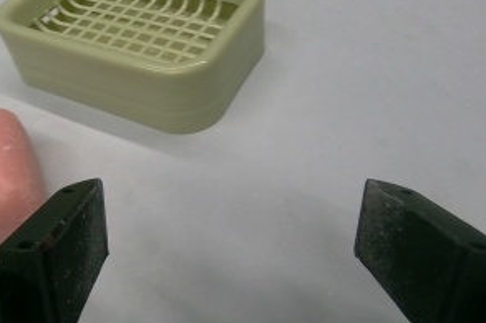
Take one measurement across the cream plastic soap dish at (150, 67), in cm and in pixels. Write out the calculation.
Real size ≈ 12.1 cm
Edge pixels: (15, 62), (256, 62)
Apparent size = 256 - 15 = 241 px
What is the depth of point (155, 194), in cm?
14.9
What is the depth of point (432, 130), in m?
0.16
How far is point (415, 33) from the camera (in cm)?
19.2
